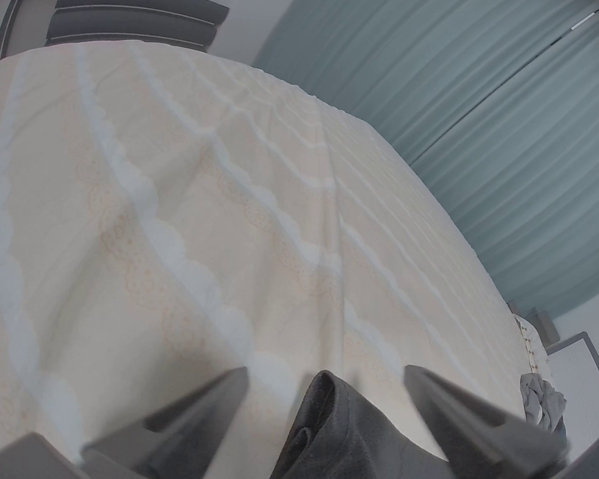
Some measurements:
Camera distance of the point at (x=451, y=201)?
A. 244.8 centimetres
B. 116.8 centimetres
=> B
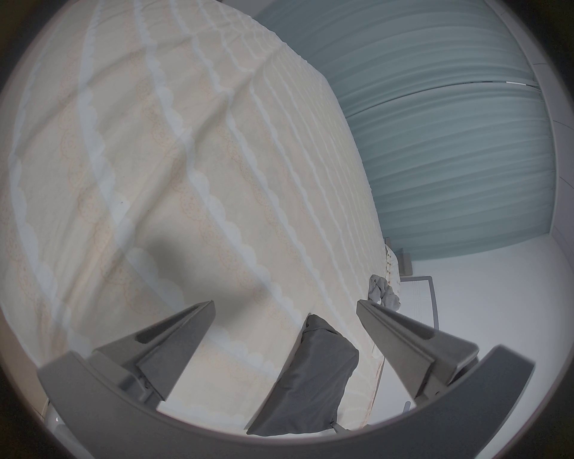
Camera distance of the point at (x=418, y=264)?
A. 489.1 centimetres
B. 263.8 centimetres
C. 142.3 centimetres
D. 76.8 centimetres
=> C
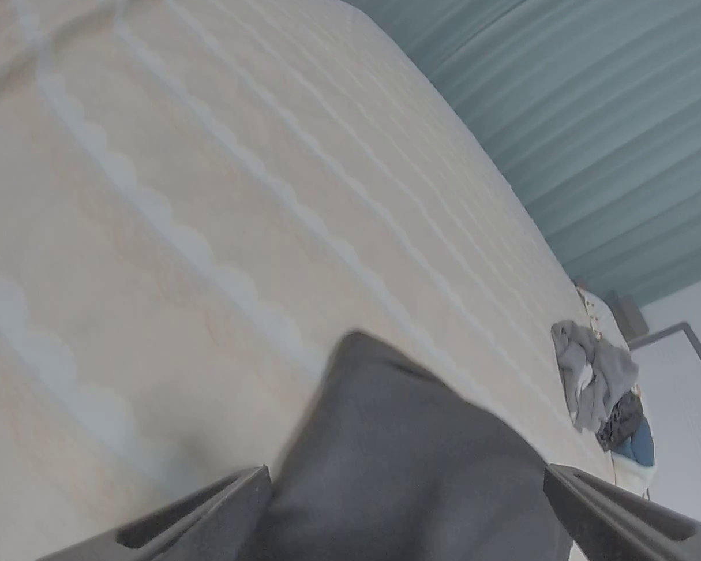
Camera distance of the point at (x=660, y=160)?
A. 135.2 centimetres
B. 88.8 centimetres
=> B
